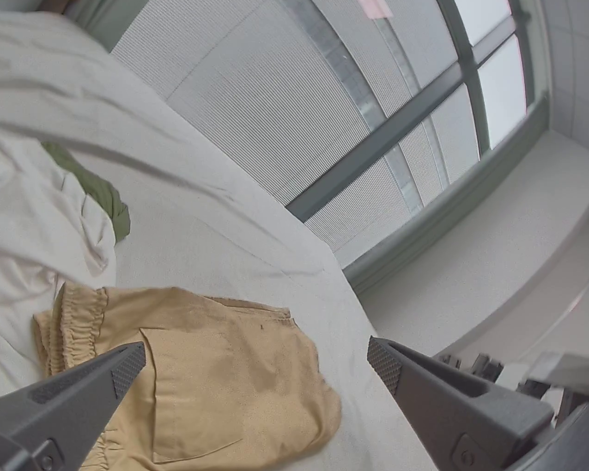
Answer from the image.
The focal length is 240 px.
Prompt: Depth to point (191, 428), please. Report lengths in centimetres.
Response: Roughly 15.4 cm.

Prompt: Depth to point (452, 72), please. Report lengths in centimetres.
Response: Roughly 124.7 cm.

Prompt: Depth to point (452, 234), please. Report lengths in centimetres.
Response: Roughly 194.4 cm.

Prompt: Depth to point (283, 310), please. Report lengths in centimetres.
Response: Roughly 52.6 cm.

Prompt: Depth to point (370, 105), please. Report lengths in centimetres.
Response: Roughly 130.8 cm.

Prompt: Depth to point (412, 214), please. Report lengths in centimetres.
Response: Roughly 180.7 cm.

